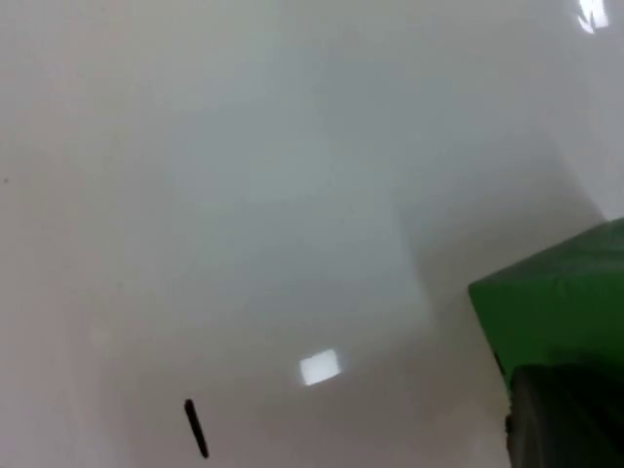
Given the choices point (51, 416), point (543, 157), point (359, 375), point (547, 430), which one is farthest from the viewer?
point (543, 157)

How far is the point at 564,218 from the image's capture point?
0.537 ft

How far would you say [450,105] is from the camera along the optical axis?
158mm

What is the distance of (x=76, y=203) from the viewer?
0.415 feet

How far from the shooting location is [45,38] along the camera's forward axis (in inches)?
5.10

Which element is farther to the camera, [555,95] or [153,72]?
[555,95]

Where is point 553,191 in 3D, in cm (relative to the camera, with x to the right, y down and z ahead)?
(6.5, -1.4, 16.4)

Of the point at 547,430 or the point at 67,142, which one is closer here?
the point at 547,430

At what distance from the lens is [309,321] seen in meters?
0.138

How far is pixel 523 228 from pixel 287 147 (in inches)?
2.63

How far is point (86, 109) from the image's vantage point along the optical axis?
0.426ft

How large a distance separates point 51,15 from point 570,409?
0.129 metres

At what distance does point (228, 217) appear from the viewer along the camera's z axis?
0.136 metres

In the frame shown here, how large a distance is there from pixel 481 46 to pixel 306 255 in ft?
0.253

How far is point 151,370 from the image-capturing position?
0.414 feet

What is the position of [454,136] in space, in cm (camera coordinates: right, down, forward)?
(3.6, -2.8, 15.7)

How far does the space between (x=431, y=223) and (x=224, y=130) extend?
5.6 cm

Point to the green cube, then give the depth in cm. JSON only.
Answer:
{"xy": [562, 292], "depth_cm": 11.3}
